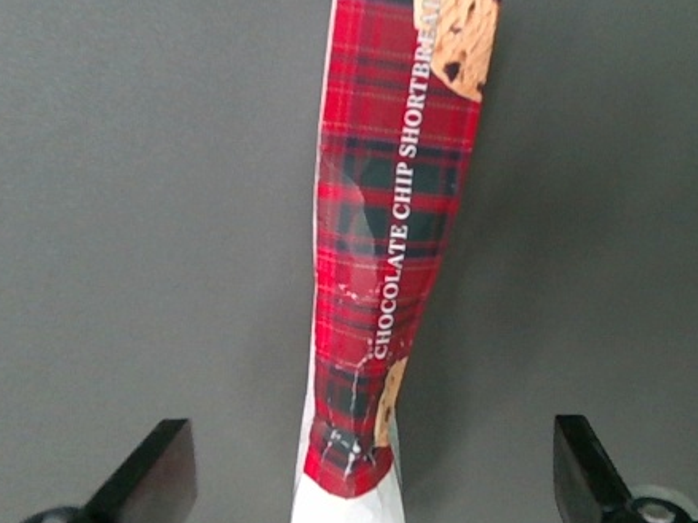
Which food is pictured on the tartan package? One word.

Cookie

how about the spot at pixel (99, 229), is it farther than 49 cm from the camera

no

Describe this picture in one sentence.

A red tartan package labelled "Chocolate Chip Shortbread", with cookies pictured on it, is seen against a plain grey surface, with two dark gripper fingers at the bottom corners.

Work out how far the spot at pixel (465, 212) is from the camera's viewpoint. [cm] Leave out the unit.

25.7

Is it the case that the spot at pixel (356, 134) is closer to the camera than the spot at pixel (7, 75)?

yes

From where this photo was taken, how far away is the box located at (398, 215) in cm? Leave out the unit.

17.9

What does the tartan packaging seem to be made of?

Shiny, plastic-like film

